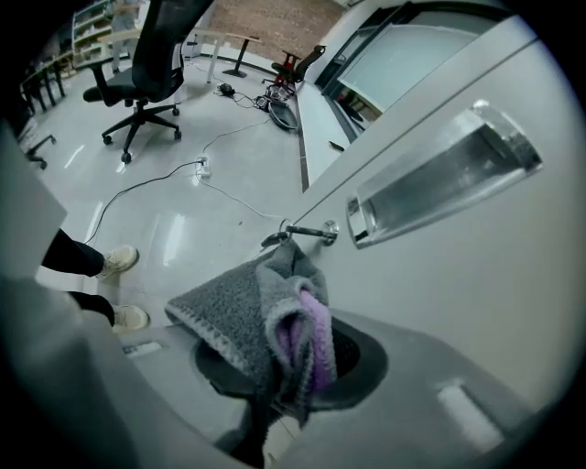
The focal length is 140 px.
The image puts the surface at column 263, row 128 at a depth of 44.5 inches.
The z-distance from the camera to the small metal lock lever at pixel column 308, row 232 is 4.0 inches.
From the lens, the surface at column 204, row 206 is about 26.4 inches away.
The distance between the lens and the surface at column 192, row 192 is 26.0 inches.
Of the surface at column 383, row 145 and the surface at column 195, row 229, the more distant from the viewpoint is the surface at column 195, row 229.
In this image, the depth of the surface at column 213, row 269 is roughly 23.5 inches.
